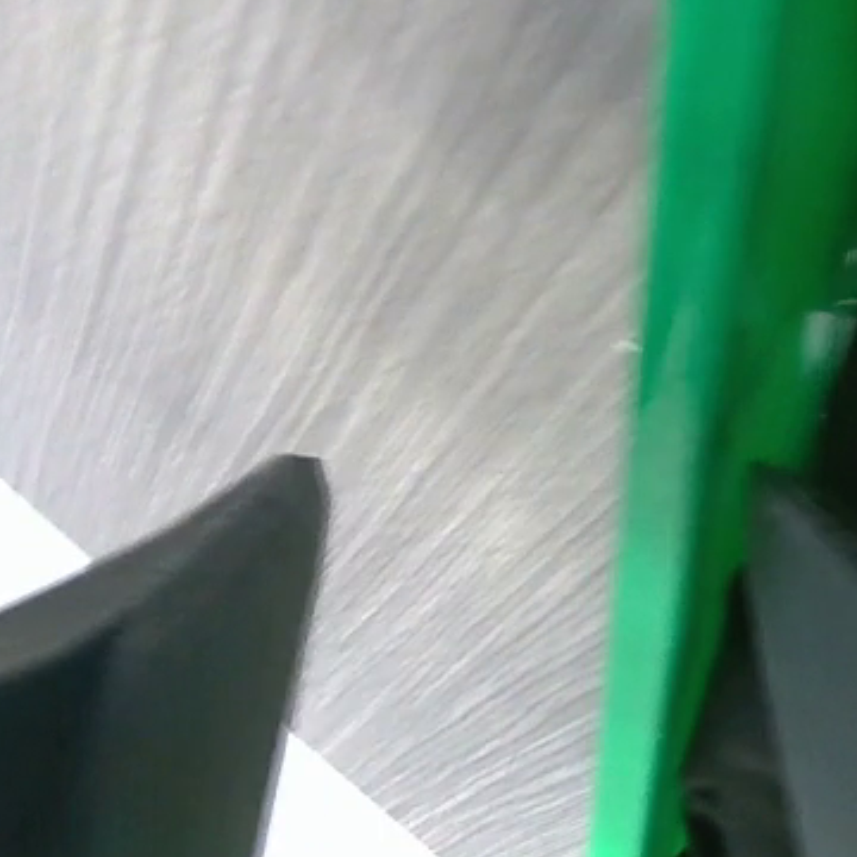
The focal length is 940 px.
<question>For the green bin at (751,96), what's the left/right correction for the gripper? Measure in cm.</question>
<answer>Should be 2.6 cm right.</answer>
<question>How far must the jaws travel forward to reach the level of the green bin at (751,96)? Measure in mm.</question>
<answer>10 mm.</answer>
